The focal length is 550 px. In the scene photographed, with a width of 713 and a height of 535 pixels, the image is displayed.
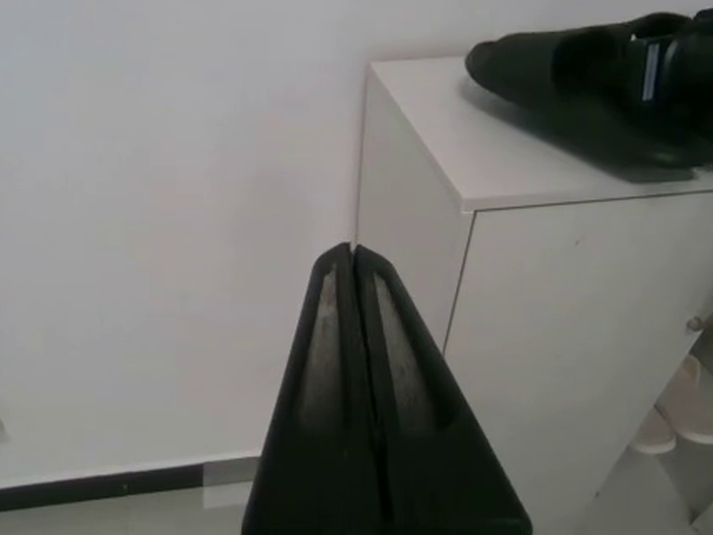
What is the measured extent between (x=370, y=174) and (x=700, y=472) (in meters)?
0.691

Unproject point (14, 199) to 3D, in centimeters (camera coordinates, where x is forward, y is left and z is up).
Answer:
(56.1, 37.0, 7.4)

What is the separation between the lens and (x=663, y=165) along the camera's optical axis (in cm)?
34.7

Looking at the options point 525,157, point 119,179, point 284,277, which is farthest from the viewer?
point 284,277

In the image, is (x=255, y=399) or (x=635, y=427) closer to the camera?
(x=635, y=427)

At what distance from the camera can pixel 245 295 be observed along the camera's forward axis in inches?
28.36

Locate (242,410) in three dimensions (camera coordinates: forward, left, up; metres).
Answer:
(0.877, 0.188, -0.235)

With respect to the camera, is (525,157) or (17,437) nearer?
(525,157)

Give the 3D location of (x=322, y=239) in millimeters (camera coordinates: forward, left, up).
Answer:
(685, 44, 35)

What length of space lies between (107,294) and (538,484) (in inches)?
22.15

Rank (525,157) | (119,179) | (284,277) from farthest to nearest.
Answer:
(284,277), (119,179), (525,157)

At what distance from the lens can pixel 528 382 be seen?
47.2 cm

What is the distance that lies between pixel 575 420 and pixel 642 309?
15.1 centimetres

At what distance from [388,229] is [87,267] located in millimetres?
376

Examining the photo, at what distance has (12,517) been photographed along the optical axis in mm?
903

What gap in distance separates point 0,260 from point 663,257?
26.11 inches

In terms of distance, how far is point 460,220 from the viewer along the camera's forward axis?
348 millimetres

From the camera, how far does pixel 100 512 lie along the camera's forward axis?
924mm

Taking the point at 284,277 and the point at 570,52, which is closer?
the point at 570,52

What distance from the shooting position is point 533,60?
394 mm

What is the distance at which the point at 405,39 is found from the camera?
0.555m

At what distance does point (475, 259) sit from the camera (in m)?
0.361

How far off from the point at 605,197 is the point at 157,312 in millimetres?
554
